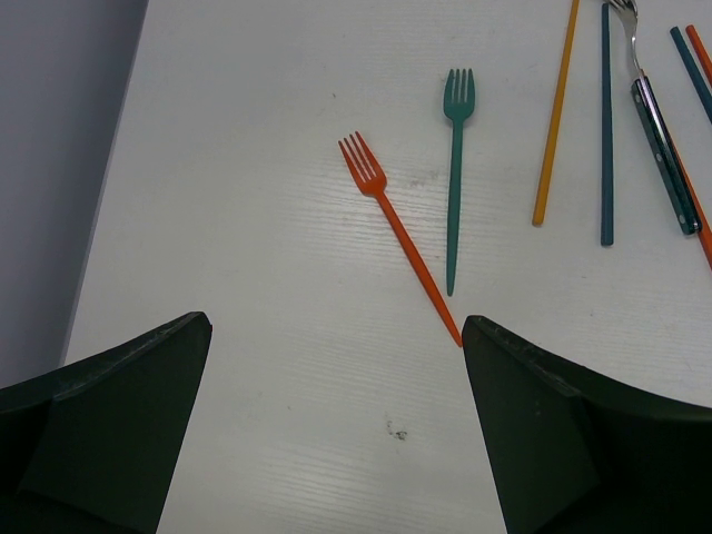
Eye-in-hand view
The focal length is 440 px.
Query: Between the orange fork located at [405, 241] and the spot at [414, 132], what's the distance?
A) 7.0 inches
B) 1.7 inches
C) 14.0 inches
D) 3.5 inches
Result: D
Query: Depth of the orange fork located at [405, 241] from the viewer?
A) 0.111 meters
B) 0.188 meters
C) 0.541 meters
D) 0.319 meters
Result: D
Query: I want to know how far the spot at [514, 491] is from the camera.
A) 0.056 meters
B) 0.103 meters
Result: B
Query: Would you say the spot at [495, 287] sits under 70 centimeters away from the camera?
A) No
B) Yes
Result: B
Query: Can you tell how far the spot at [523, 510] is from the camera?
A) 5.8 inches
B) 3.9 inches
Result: B
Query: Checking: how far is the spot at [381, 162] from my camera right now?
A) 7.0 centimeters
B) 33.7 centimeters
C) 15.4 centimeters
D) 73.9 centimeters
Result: B
